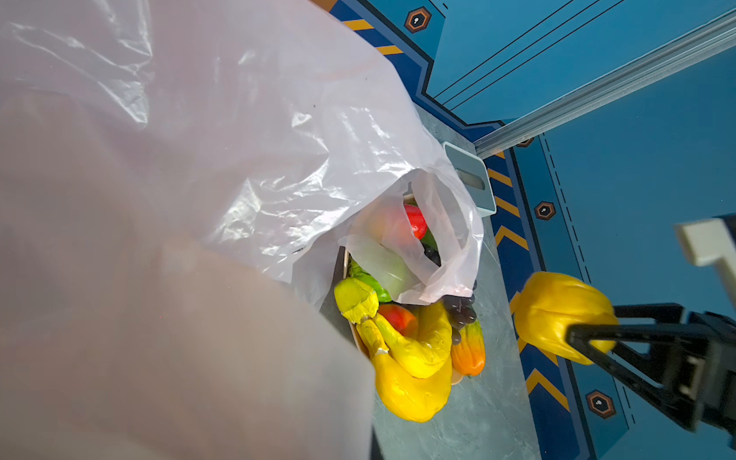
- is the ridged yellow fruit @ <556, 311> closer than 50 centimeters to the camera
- yes
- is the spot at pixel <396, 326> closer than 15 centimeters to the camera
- no
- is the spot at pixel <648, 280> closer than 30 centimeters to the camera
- no
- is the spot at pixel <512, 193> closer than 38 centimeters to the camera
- no
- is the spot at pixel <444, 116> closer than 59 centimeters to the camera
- no
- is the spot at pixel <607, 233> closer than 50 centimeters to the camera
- no
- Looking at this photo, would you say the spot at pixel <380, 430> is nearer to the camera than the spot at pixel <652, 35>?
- yes
